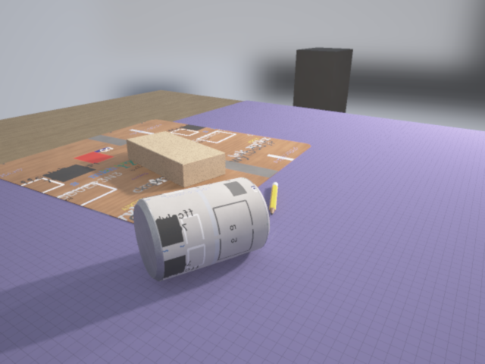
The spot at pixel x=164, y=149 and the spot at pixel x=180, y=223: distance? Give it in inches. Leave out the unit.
11.2
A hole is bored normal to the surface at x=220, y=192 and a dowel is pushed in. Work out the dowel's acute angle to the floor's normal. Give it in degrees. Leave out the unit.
15
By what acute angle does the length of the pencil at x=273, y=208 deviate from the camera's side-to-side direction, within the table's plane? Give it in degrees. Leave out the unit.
83
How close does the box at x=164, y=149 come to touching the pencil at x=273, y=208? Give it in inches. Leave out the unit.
3.2
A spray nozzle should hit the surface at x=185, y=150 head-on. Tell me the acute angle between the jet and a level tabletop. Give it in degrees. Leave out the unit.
90
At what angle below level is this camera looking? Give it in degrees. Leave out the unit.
23
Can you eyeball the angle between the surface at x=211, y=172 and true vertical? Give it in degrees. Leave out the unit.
0
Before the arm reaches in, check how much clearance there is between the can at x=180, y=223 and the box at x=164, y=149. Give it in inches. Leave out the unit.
5.1
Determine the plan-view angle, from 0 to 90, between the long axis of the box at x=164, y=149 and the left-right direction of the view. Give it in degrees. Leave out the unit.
47
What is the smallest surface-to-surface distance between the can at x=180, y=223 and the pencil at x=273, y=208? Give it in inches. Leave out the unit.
2.1
